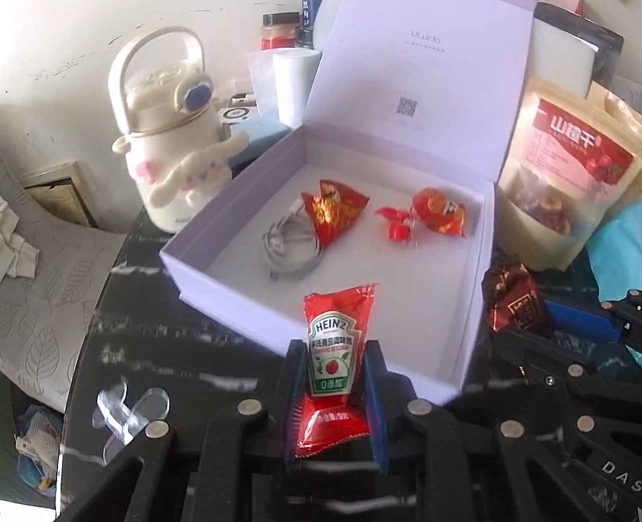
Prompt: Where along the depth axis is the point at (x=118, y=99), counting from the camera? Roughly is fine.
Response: 17cm.

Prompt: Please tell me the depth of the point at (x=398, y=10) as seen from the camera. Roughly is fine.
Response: 25cm.

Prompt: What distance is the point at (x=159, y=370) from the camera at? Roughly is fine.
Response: 21cm.

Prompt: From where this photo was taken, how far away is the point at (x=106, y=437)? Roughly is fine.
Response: 17cm.

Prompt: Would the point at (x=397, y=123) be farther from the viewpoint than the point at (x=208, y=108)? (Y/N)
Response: Y.

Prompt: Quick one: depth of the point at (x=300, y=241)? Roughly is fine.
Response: 28cm.

